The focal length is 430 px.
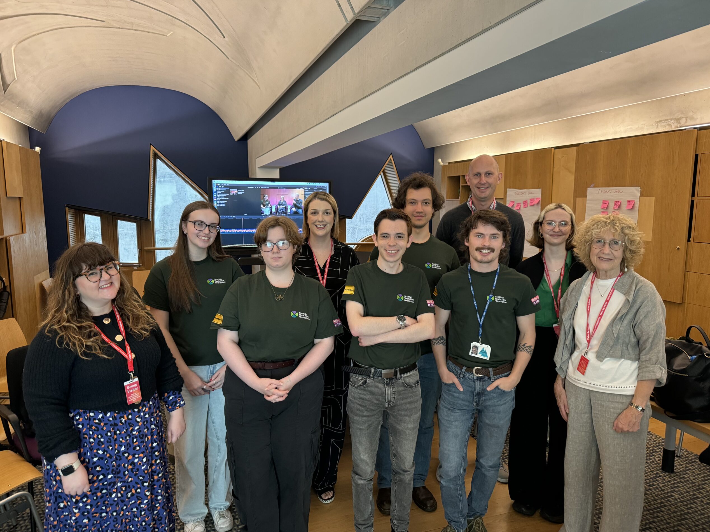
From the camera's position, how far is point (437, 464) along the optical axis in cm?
291

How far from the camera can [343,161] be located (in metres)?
7.55

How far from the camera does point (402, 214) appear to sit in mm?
2014

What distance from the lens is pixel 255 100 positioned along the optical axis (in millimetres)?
5012

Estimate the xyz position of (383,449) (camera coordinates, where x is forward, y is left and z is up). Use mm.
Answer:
(2346, -155, -1013)

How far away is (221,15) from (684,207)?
4460 millimetres

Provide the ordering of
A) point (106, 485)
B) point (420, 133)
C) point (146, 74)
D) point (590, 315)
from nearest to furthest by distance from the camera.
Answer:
point (106, 485)
point (590, 315)
point (146, 74)
point (420, 133)

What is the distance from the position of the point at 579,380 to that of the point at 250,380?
1.47 metres

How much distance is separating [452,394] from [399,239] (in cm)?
77

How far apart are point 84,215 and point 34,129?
4.38 ft

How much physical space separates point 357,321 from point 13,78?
476 cm

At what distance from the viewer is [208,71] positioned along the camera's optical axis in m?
5.21

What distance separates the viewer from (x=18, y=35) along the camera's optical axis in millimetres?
3719

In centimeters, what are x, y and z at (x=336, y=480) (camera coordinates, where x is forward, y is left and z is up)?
(269, 12, -135)

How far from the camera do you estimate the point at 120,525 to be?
5.21ft

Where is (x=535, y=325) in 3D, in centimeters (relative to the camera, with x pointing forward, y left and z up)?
(226, -96, -32)

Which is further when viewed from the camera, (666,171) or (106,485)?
(666,171)

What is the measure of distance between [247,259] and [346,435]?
2619 millimetres

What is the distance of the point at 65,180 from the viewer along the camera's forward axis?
20.6 ft

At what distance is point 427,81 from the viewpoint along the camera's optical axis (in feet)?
7.40

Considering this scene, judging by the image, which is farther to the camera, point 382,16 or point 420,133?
point 420,133

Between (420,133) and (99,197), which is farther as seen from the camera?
(420,133)

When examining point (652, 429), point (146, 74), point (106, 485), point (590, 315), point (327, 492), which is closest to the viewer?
point (106, 485)
